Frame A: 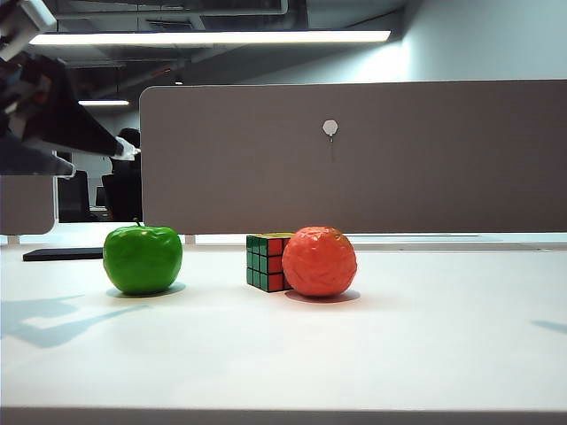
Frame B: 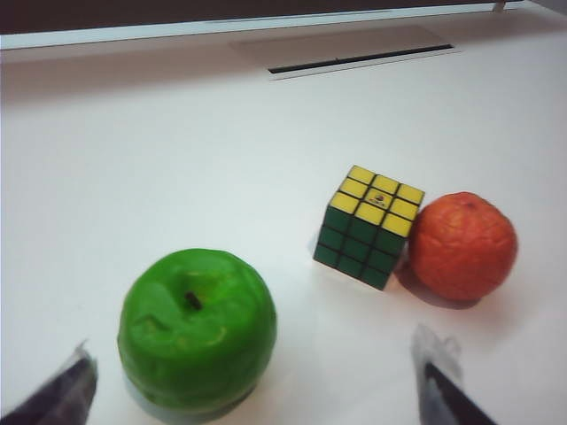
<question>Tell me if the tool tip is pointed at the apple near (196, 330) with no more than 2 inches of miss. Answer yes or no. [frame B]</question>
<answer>No</answer>
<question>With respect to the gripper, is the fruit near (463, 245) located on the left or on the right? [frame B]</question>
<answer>Right</answer>
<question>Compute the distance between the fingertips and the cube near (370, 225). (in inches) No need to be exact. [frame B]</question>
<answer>7 inches</answer>
